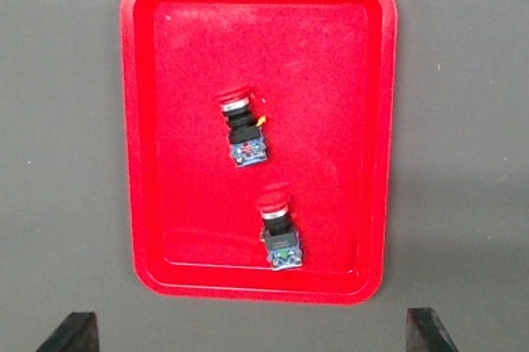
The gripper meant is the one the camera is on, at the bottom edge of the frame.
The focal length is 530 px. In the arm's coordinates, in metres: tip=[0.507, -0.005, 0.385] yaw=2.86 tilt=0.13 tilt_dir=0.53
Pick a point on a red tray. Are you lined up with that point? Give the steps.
Red tray: at (176, 222)
Spot straight below the gripper: (313, 136)
Offset right in the picture ≈ -0.152 m
Offset up in the picture ≈ -0.095 m
Picture right, in the arm's axes = (cos(yaw), sin(yaw)) = (cos(2.86), sin(2.86)) = (-0.961, 0.278)
Picture up, in the arm's axes = (-sin(yaw), cos(yaw)) = (-0.278, -0.961)
Move = offset right × picture right + offset up × picture up = -0.152 × (-0.961, 0.278) + (-0.095) × (-0.278, -0.961) = (0.172, 0.049) m
Goal = tip + move = (0.507, -0.005) + (0.172, 0.049) = (0.679, 0.044) m
Length of the move = √(0.172² + 0.049²) = 0.179 m
Lined up (within 0.02 m)? 0.179 ≥ 0.02, so no
